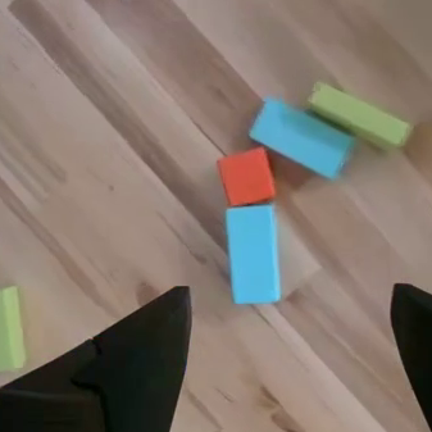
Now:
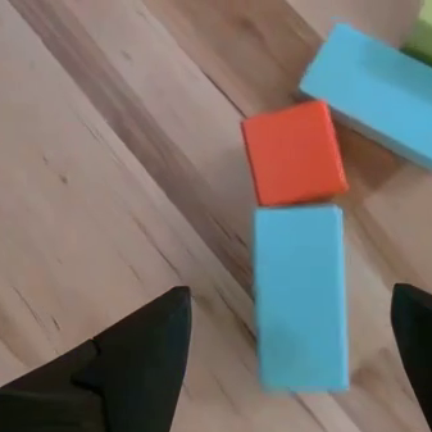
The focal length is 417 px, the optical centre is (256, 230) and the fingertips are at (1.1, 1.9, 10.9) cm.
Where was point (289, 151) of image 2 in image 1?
[244, 176]
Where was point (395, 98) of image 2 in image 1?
[303, 141]
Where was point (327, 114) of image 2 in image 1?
[263, 155]
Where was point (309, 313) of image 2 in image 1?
[256, 262]
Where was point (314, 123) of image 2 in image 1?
[257, 161]
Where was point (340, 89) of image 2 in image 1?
[273, 137]
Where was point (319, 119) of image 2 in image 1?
[259, 159]
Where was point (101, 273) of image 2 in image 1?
[139, 245]
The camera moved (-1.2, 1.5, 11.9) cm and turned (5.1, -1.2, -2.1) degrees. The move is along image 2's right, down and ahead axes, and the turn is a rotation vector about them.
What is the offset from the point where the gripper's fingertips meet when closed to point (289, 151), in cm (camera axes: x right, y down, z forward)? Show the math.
Match in image 1: (244, 176)
Lens distortion: small
Without the rotation = (244, 176) rotated by (-5.1, 1.2, 2.1) degrees = (254, 213)
Shift in y = 213 - 151 = 62 px
Pixels from centre = 213 - 230 = -17 px
Depth = (focal length * move down - pixels from centre * move ahead) / shift = (417 * 1.5 - (-17) * 11.9) / 62 = (625.5 - (-202.3)) / 62 = 827.8 / 62 = 13.4 cm
Right of the camera = (x - centre x) * depth / focal length = (289 - 256) * 13.4 / 417 = 1.1 cm
Down from the camera = (y - centre y) * depth / focal length = (151 - 230) * 13.4 / 417 = -2.5 cm
Offset = (right, down, depth) - fingertips = (1.1, -2.5, 13.4) - (1.1, 1.9, 10.9) = (0.0, -4.4, 2.5) cm
Between the fingers? no
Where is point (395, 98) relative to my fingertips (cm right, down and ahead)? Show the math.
Match in image 1: (303, 141)
Lens distortion: small
Without the rotation = (303, 141) rotated by (-5.1, 1.2, 2.1) degrees = (314, 181)
Shift in y = 181 - 98 = 83 px
Pixels from centre = 181 - 230 = -49 px
Depth = (focal length * move down - pixels from centre * move ahead) / shift = (417 * 1.5 - (-49) * 11.9) / 83 = (625.5 - (-583.1)) / 83 = 1208.6 / 83 = 14.6 cm
Right of the camera = (x - centre x) * depth / focal length = (395 - 256) * 14.6 / 417 = 4.9 cm
Down from the camera = (y - centre y) * depth / focal length = (98 - 230) * 14.6 / 417 = -4.6 cm
Offset = (right, down, depth) - fingertips = (4.9, -4.6, 14.6) - (1.1, 1.9, 10.9) = (3.8, -6.5, 3.7) cm
Between the fingers? no
